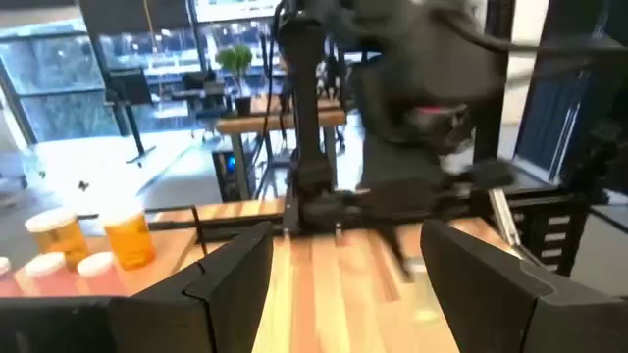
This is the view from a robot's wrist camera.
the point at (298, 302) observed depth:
494 millimeters
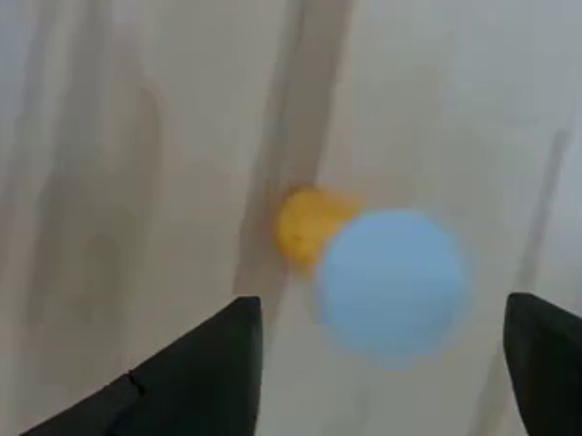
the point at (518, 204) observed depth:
176 millimeters
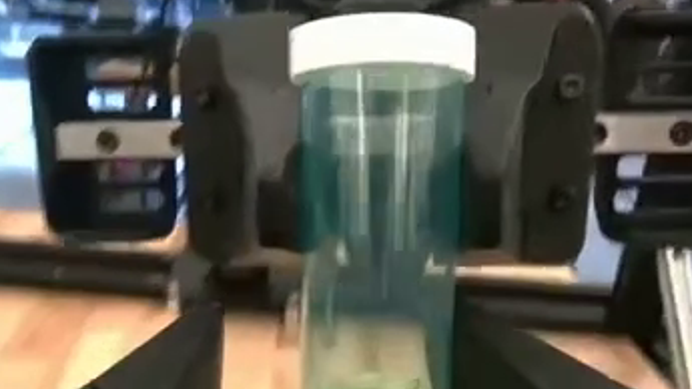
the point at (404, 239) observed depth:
92 millimeters
